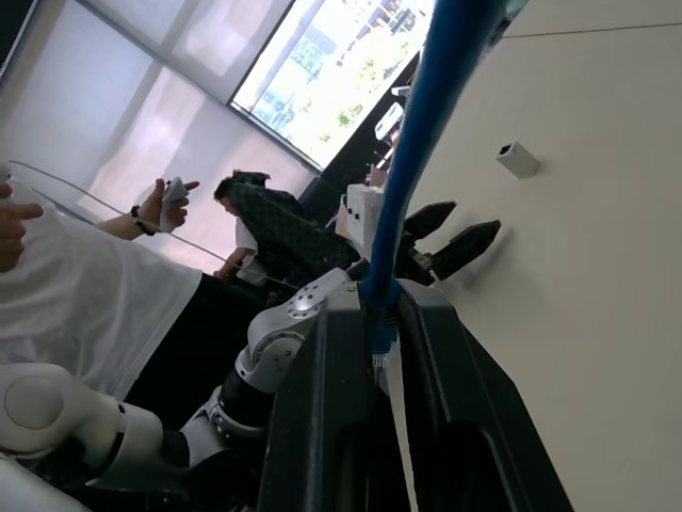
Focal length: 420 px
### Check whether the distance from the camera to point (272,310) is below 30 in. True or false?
True.

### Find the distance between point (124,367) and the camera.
787 mm.

